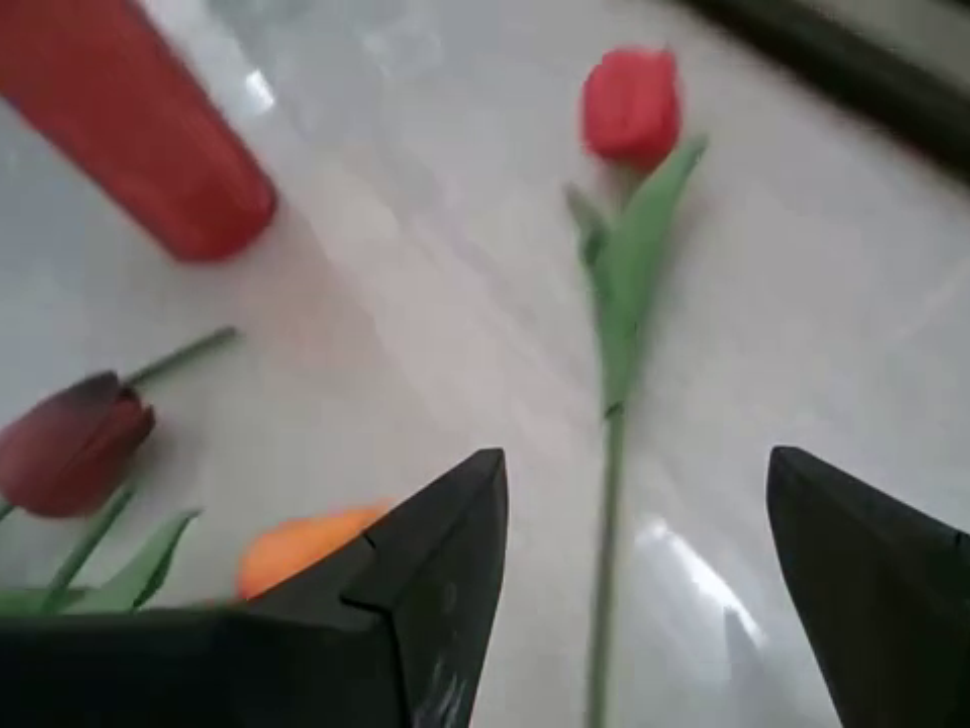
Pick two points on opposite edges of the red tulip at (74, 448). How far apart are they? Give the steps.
Actual size ~ 3.7 cm
Opposite edges: (39, 402), (108, 494)
Size in the image = sqrt((108 - 39)**2 + (494 - 402)**2) = 115 px
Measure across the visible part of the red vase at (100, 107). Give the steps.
Actual size ~ 5.1 cm
Opposite edges: (61, 151), (162, 39)
Size in the image = sqrt((162 - 61)**2 + (151 - 39)**2) = 151 px
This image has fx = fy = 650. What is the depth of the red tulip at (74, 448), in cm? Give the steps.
Depth = focal length * actual size / size in the image = 650 * 3.7 / 115 = 20.9 cm
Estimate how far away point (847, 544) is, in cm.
8.0
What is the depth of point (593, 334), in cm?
22.2
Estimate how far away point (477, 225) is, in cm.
25.5
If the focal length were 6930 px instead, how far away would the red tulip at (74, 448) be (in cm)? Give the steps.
Depth = focal length * actual size / size in the image = 6930 * 3.7 / 115 = 223.0 cm
